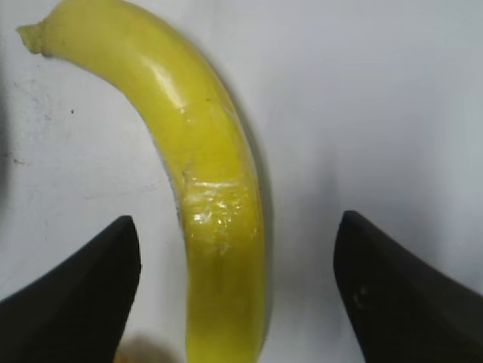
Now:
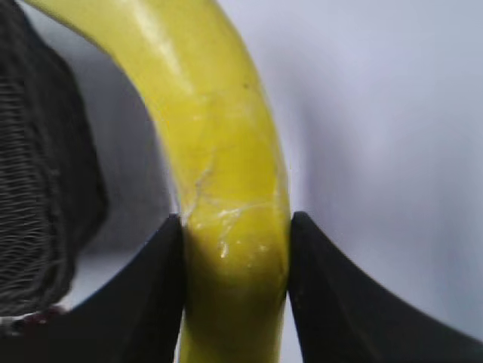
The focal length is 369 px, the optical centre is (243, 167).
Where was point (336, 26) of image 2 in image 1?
out of view
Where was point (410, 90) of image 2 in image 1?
out of view
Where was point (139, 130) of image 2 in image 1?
out of view
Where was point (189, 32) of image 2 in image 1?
moved
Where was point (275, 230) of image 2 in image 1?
moved
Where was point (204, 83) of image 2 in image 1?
moved
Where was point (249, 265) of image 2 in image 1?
moved
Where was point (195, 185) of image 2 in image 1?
moved
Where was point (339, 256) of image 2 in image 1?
on the gripper
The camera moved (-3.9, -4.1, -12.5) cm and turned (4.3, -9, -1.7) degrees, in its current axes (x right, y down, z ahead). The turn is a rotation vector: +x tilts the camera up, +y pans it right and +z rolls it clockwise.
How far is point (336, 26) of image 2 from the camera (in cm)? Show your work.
Same point in image 1: out of view, so can't triangulate
Estimated depth ≈ 26.5 cm
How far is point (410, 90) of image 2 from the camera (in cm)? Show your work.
Same point in image 1: out of view, so can't triangulate
Estimated depth ≈ 26.2 cm
